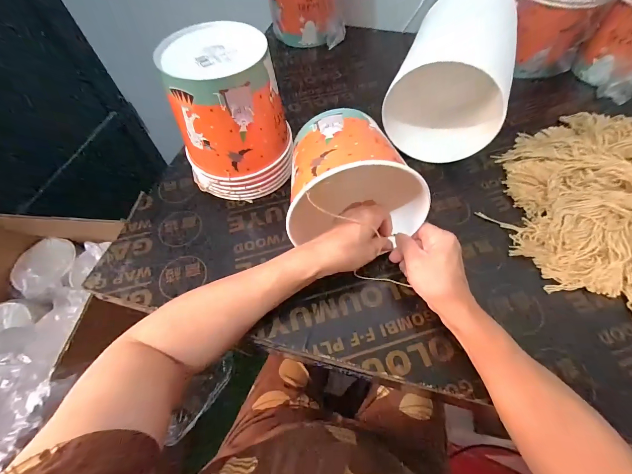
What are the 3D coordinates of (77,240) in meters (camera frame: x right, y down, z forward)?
(-0.755, 0.010, 0.889)

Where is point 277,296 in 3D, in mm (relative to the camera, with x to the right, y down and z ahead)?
(-41, 64, 302)

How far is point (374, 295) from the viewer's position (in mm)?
369

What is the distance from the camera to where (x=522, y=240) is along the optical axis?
0.393 metres

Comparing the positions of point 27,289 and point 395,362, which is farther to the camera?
point 27,289

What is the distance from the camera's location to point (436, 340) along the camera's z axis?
337mm

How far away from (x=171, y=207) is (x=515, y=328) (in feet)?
1.646

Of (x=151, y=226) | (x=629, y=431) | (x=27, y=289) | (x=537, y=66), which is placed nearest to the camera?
(x=629, y=431)

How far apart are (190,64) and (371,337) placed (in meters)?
0.389

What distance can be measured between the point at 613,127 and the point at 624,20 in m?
0.193

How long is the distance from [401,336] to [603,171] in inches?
14.75

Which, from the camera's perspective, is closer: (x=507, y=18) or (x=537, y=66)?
(x=507, y=18)

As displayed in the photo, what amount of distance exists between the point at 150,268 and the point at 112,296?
0.058 meters

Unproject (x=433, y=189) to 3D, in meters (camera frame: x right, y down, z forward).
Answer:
(0.195, -0.078, 0.467)

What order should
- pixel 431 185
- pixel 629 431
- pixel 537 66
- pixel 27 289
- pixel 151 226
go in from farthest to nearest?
1. pixel 27 289
2. pixel 537 66
3. pixel 431 185
4. pixel 151 226
5. pixel 629 431

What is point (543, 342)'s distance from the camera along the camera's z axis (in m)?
0.333

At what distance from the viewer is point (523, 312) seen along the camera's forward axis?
1.150ft

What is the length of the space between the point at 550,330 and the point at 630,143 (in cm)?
34.2

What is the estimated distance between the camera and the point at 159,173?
1.241 meters

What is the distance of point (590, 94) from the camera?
574 millimetres

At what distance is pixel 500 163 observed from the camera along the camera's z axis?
0.473m

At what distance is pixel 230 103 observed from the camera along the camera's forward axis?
323 millimetres
